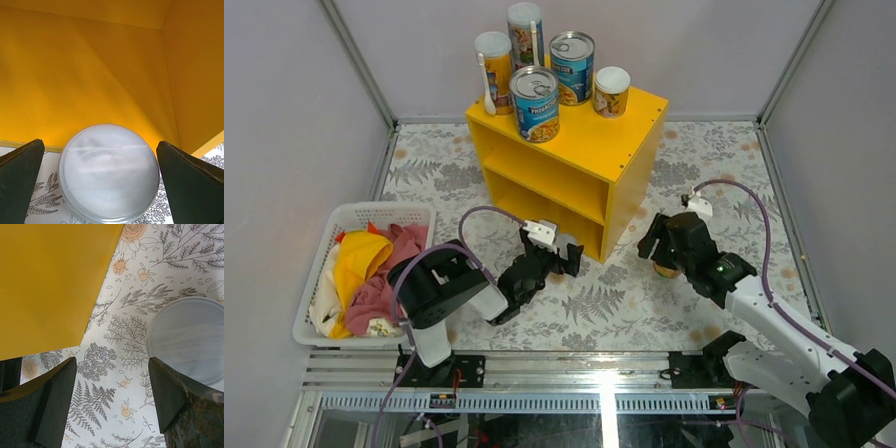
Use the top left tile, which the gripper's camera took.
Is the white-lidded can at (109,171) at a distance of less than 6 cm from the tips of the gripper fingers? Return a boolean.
True
